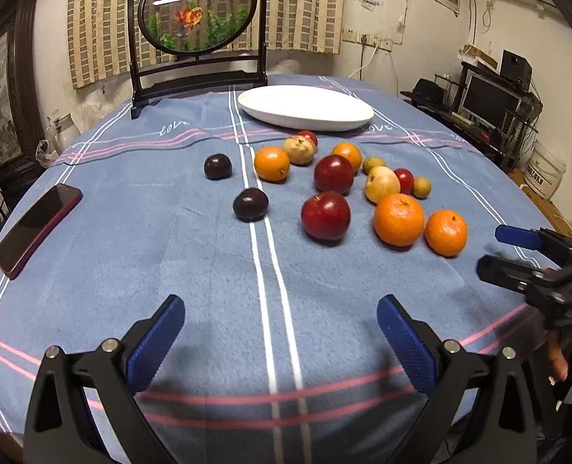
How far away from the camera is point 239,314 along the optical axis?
0.443 ft

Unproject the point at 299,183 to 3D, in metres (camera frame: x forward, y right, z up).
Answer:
(0.252, 0.015, 0.052)

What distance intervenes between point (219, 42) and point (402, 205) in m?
0.59

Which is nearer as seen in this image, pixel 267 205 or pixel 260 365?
pixel 260 365

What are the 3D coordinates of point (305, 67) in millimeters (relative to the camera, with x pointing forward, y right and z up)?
(1065, 114, 898)

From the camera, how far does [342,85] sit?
0.59 meters

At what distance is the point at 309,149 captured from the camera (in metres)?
0.27

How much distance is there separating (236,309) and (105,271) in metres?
0.12

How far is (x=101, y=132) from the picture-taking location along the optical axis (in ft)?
1.16

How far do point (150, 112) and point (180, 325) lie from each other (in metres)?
0.54

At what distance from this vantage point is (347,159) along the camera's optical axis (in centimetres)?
25.0

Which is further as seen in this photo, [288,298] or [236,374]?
[288,298]

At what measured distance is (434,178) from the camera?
11.05 inches

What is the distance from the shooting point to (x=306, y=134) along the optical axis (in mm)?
296

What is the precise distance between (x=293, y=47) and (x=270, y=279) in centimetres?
115.0

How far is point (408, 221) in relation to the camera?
0.556ft

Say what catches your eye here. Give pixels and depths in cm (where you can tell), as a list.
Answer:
- blue tablecloth [187,261]: 16.4 cm
- monitor [489,99]
- white plate [305,108]: 43.6 cm
- phone [37,224]

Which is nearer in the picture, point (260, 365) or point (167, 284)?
point (260, 365)
